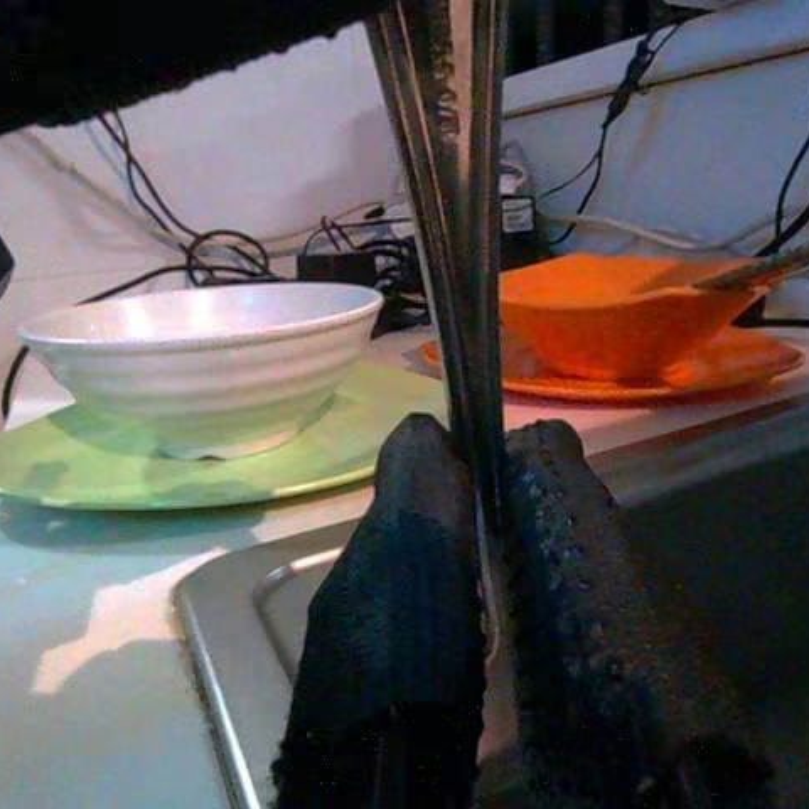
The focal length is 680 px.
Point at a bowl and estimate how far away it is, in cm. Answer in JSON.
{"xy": [223, 369], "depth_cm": 26.6}
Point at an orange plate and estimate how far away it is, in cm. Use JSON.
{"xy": [742, 358], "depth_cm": 39.0}
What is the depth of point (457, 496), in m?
0.08
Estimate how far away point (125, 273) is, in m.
0.76
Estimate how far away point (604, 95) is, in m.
0.63
